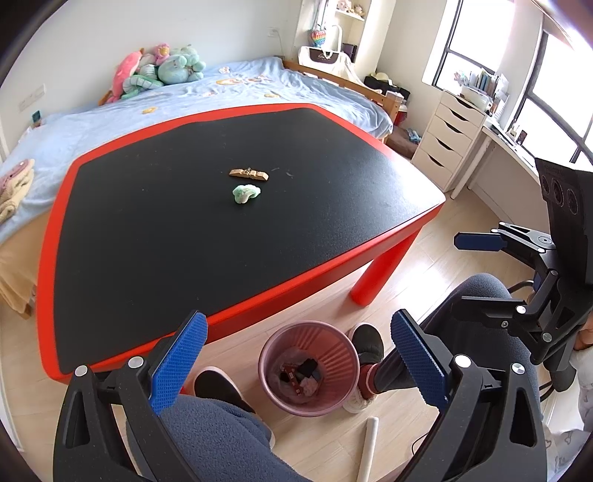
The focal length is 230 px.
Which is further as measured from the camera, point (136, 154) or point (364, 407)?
point (364, 407)

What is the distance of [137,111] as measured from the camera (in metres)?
0.636

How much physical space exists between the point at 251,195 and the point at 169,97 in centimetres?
94.6

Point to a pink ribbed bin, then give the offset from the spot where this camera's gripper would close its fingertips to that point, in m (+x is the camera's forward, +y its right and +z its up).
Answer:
[309, 365], offset (0.442, 0.029, -0.278)

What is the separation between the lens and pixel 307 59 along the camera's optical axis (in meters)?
1.229

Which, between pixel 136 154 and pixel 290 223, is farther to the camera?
pixel 136 154

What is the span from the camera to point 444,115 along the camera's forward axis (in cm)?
107.2

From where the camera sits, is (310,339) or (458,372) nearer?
(458,372)

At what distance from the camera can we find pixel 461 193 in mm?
1456

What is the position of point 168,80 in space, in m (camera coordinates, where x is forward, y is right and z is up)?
(0.869, -0.754, 0.978)

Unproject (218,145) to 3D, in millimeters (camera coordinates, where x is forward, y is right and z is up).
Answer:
(372, -149, 196)

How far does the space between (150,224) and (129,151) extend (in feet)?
0.828

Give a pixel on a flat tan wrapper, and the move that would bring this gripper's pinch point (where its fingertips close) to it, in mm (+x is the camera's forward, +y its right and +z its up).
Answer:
[248, 173], offset (184, -74, 148)

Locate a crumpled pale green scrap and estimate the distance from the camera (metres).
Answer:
[246,193], 0.275 metres

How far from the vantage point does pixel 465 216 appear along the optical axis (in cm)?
125.6

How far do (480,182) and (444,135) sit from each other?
68.5cm

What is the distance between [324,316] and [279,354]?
0.678 ft

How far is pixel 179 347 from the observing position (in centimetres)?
8.1

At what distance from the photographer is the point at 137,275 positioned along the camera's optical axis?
0.200m

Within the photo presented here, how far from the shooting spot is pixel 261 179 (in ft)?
1.045
